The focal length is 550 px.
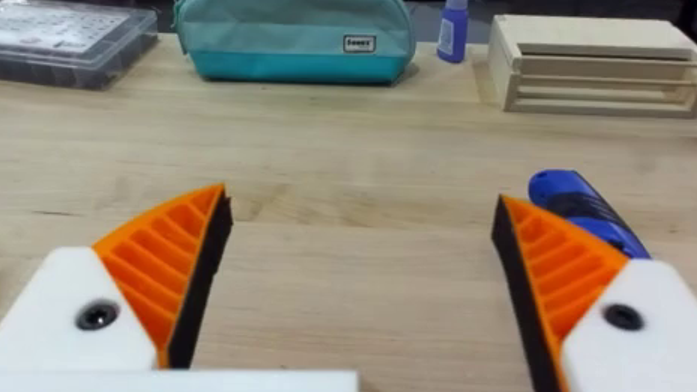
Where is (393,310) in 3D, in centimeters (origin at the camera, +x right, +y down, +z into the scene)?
(2.8, 7.2, 35.2)

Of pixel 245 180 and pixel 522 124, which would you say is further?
pixel 522 124

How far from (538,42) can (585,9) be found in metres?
2.614

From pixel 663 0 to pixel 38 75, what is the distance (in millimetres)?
3181

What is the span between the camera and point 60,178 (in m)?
0.442

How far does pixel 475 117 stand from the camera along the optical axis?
0.519 metres

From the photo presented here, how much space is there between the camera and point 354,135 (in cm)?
49.5

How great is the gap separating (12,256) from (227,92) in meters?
0.249

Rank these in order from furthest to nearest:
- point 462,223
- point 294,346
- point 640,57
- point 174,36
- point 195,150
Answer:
point 174,36 > point 640,57 > point 195,150 > point 462,223 > point 294,346

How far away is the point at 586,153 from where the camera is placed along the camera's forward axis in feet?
1.567

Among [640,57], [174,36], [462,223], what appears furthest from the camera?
[174,36]

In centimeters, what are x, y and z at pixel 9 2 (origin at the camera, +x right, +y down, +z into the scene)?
(-39.7, -22.8, 63.0)

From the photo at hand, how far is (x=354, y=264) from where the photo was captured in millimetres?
379

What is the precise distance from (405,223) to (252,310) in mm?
129

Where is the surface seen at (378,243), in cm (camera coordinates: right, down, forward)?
(2.1, 3.3, 39.4)

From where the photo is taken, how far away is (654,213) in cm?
42.2

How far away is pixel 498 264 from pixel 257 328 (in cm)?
16.7

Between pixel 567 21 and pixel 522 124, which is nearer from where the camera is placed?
pixel 522 124

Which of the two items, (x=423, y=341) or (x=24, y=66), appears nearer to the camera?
(x=423, y=341)

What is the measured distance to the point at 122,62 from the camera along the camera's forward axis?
573 millimetres

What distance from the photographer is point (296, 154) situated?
471 millimetres

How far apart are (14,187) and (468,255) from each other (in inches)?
13.92

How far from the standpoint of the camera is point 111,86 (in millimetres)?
555
